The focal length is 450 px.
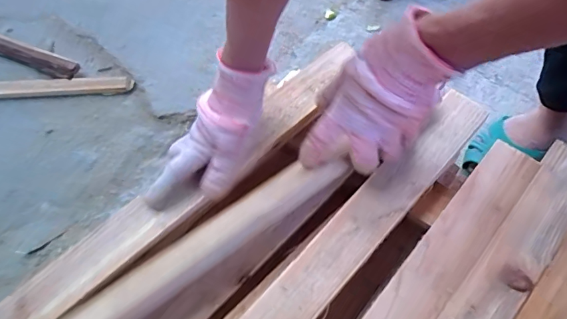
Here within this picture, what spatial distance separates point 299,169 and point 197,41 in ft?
1.72

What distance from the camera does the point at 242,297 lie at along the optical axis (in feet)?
1.49

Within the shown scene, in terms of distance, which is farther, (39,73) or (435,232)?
(39,73)

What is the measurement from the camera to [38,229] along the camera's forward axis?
728mm

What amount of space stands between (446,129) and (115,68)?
2.147 feet

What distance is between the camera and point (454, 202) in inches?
18.14

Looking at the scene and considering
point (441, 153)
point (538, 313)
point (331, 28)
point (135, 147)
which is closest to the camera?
point (538, 313)

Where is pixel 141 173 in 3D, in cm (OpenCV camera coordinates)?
(-24.3, 2.4, 77.4)

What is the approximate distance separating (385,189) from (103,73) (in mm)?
642

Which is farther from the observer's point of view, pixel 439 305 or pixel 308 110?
pixel 308 110

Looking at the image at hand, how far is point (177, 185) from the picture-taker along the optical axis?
1.533ft

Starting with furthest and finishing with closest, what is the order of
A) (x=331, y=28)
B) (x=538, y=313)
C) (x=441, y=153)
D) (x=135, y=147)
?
(x=331, y=28) > (x=135, y=147) > (x=441, y=153) > (x=538, y=313)

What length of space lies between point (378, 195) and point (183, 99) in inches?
19.30

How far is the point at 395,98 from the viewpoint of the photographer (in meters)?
0.39

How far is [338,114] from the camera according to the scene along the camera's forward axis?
1.410 ft

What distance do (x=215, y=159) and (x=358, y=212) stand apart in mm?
157

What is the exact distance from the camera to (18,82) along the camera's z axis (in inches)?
33.62

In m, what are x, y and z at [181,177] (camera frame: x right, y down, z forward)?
(-0.106, 0.019, 0.469)

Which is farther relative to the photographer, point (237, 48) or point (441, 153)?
point (441, 153)

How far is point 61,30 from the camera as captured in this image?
0.95 meters

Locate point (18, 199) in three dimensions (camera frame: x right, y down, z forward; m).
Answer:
(-0.445, 0.067, 0.758)

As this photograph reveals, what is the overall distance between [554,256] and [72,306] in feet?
1.53

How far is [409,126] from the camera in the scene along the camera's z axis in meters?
0.43
